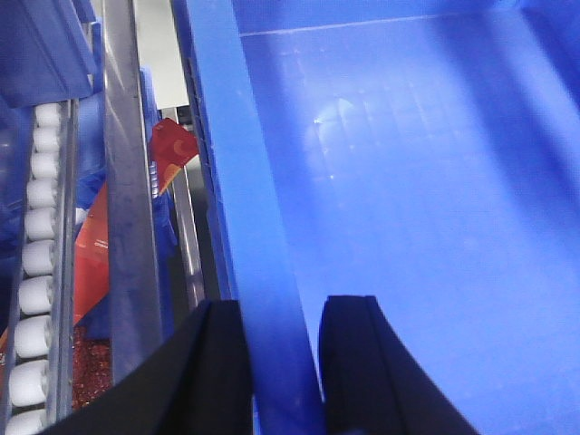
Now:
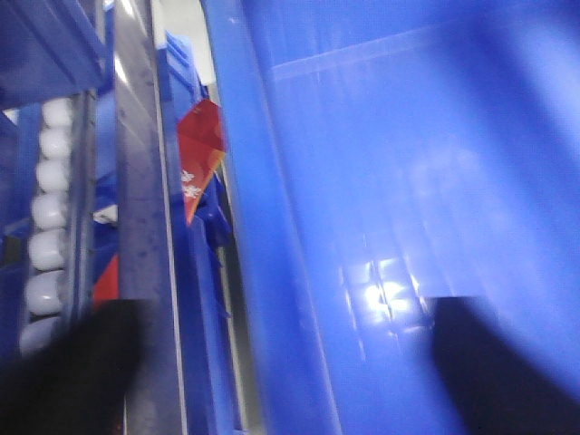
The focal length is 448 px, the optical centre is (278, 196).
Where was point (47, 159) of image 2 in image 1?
[38, 152]
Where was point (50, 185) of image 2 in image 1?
[41, 173]
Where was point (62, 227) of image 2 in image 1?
[53, 207]
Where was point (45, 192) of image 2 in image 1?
[37, 179]
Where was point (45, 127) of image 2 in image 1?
[37, 126]
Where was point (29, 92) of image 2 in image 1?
[25, 95]
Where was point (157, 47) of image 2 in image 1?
[140, 68]
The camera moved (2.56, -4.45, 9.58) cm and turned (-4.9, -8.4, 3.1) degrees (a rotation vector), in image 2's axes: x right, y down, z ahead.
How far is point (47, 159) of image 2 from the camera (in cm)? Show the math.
Match in image 1: (38, 152)
Lens distortion: small
Without the rotation = (38, 152) rotated by (4.9, 8.4, -3.1) degrees = (112, 128)
Disparity in x = 112 - 47 = 65 px
Pixels from centre = 112 - 278 = -166 px
Depth = (focal length × move right - pixels from centre × move ahead) / disparity = (448 × 2.56 - (-166) × 9.58) / 65 = (1146.88 - (-1590.28)) / 65 = 2737.16 / 65 = 42.1 cm
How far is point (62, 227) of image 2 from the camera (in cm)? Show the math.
Match in image 1: (53, 207)
Lens distortion: small
Without the rotation = (53, 207) rotated by (4.9, 8.4, -3.1) degrees = (130, 179)
Disparity in x = 130 - 62 = 68 px
Pixels from centre = 130 - 278 = -148 px
Depth = (focal length × move right - pixels from centre × move ahead) / disparity = (448 × 2.56 - (-148) × 9.58) / 68 = (1146.88 - (-1417.84)) / 68 = 2564.72 / 68 = 37.7 cm
